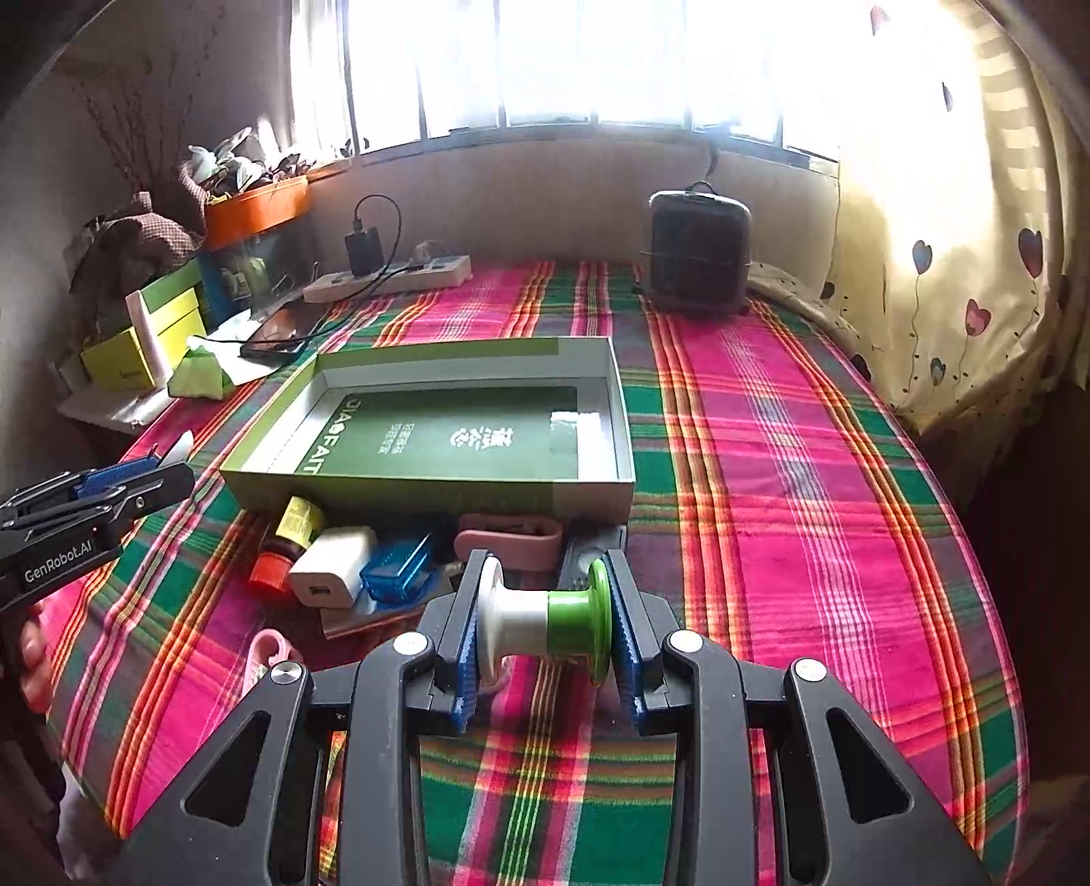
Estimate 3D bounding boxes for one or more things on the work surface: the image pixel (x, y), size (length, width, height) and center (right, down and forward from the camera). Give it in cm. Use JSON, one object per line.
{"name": "white power adapter", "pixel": [326, 575], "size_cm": [3.9, 3.4, 3.0], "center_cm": [-9.6, 5.8, 17.1]}
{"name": "red bottle with yellow label", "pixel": [283, 543], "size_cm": [5.2, 2.2, 3.0], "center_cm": [-12.5, 5.6, 17.5]}

